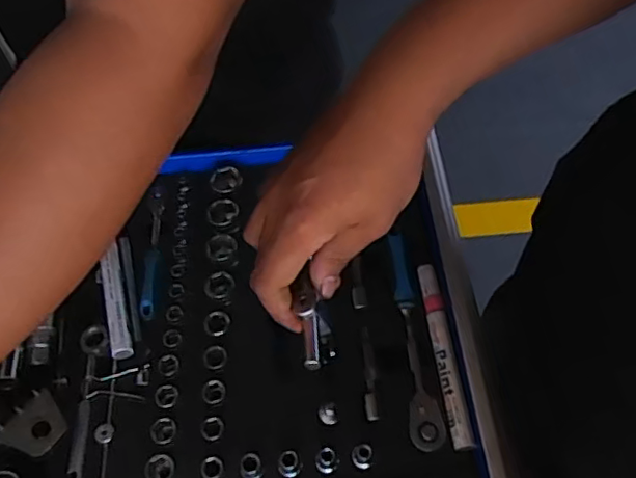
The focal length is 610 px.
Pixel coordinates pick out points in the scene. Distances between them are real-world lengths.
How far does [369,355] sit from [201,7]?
10.71 inches

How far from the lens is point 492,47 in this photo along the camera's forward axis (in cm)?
32.7

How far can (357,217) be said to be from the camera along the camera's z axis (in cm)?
33.9

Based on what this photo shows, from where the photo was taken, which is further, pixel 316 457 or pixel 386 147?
pixel 316 457

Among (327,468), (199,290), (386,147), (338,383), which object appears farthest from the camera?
(199,290)

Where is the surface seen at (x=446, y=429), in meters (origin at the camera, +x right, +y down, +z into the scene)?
(0.090, 0.132, 0.424)

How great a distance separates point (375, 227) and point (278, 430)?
0.173 meters

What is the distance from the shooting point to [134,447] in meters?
0.434

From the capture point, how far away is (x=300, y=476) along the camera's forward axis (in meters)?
0.418

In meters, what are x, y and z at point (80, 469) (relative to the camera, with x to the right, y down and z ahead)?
(-0.163, 0.158, 0.429)

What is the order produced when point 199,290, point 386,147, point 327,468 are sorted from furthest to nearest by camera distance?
point 199,290, point 327,468, point 386,147

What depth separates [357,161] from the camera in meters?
0.332

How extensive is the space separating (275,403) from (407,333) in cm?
11.4

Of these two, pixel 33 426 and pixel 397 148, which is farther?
pixel 33 426

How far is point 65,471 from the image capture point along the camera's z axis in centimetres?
42.8

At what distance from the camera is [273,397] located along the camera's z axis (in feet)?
1.460

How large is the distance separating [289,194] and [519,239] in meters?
1.263

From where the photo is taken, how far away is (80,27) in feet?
0.995

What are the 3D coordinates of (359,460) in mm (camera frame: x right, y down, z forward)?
(28, 148, 411)

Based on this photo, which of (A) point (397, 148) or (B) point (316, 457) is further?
(B) point (316, 457)

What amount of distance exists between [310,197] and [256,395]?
0.587ft

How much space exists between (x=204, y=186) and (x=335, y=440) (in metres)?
0.254

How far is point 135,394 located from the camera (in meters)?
0.456
